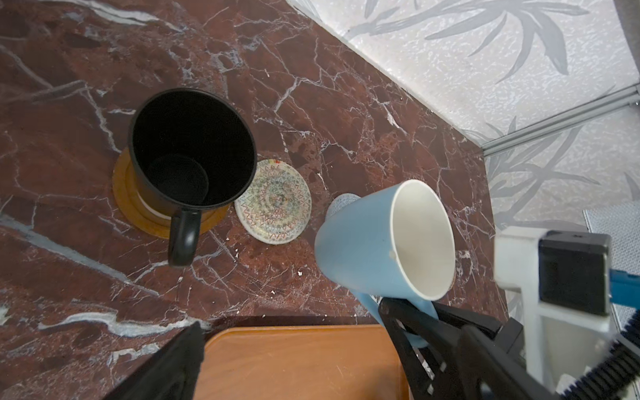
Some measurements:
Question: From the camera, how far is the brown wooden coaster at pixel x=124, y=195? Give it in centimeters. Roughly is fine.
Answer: Close to 25 cm.

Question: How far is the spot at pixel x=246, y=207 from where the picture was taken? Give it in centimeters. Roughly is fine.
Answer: Approximately 32 cm.

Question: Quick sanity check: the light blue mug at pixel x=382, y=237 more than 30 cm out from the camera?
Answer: No

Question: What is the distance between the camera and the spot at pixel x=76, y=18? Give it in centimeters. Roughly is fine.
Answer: That's 27 cm.

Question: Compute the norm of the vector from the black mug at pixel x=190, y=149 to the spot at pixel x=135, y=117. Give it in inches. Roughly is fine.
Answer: About 4 in, straight-line.

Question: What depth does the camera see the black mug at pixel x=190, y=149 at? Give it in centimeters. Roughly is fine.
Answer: It's 27 cm away.

